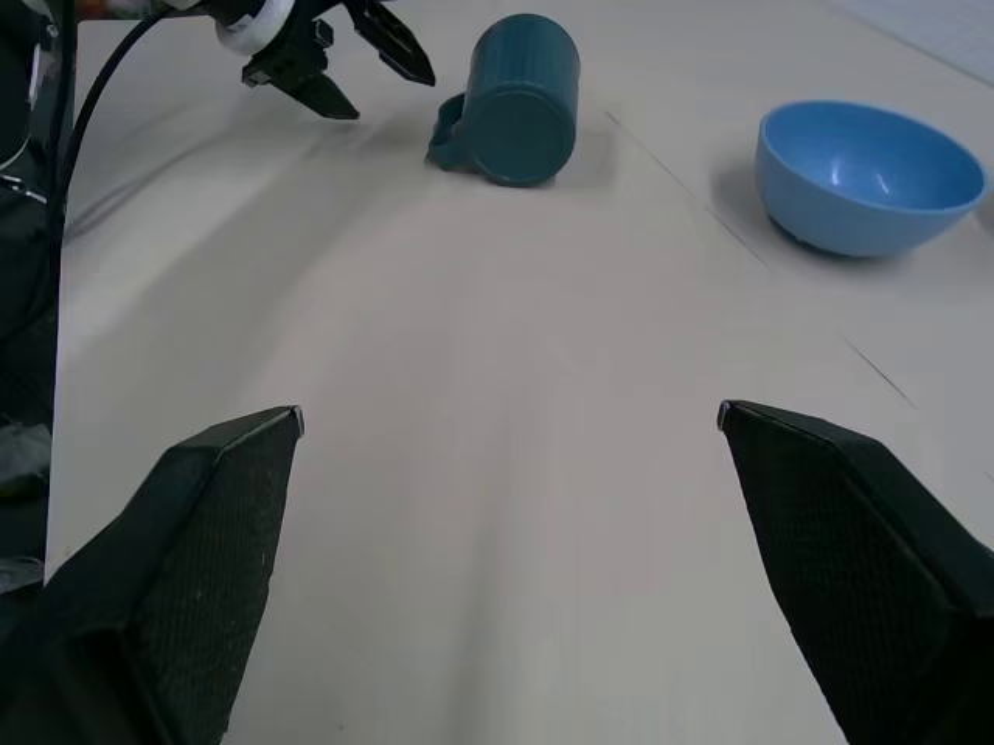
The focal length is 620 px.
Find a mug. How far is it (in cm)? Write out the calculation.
Position in the image: (519, 100)
Endpoints: (466, 85), (577, 116)
Apparent span = √((577 - 466)² + (116 - 85)²) = 115 px
True span ≈ 7.1 cm
Depth = focal length · true span / apparent span = 620 · 7.1 / 115 = 38.3 cm
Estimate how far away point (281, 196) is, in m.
0.383
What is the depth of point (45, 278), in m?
0.321
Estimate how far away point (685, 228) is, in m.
0.390
